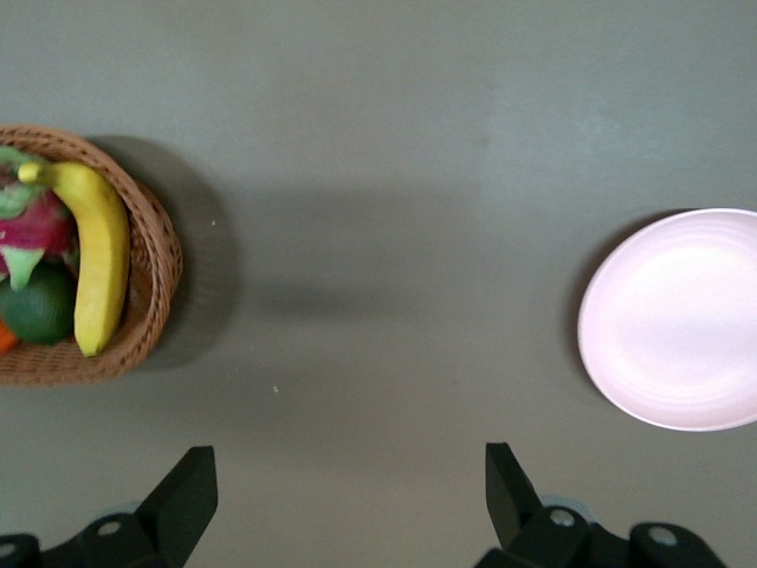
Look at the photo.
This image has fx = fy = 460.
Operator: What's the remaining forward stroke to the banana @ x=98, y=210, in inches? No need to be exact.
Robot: about 10 inches
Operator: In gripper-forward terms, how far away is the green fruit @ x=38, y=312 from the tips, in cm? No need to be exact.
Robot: about 28 centimetres
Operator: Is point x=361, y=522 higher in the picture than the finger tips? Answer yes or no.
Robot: no
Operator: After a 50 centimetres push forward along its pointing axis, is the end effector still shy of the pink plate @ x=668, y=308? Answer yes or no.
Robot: no
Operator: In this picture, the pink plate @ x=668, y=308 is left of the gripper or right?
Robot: right
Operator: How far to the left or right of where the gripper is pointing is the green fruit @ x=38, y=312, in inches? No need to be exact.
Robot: 12 inches left
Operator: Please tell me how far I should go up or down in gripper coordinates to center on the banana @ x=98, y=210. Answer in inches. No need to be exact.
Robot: 4 inches up
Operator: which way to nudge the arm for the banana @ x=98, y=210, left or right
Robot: left
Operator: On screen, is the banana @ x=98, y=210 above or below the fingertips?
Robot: above
